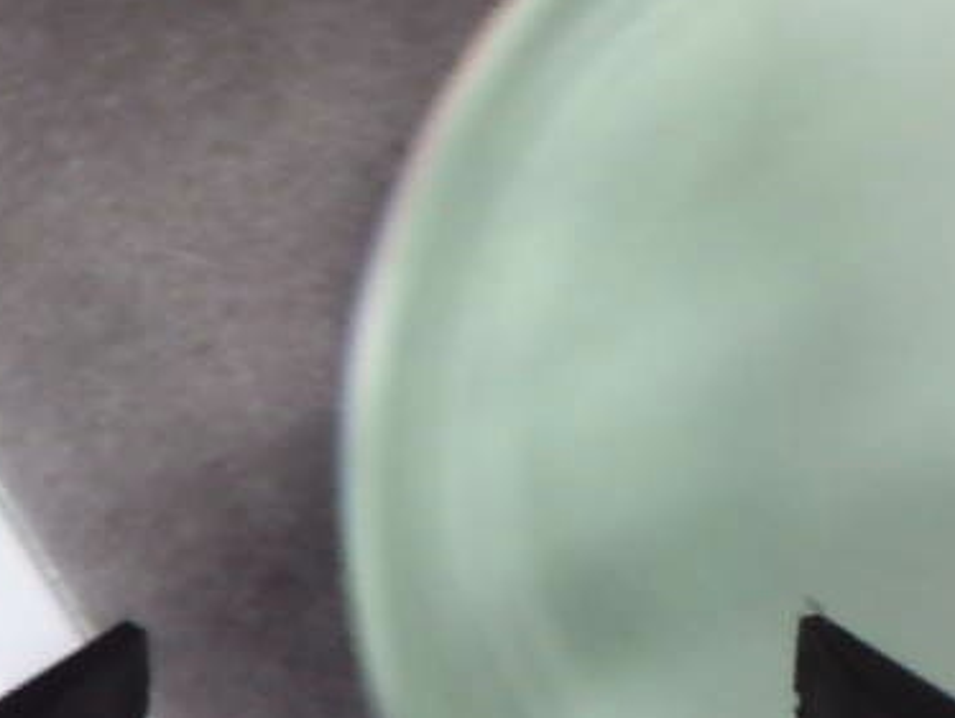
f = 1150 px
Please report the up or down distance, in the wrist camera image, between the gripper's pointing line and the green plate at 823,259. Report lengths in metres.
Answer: up 0.023 m
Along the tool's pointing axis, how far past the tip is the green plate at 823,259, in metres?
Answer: 0.078 m
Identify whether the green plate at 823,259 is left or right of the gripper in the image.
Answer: right
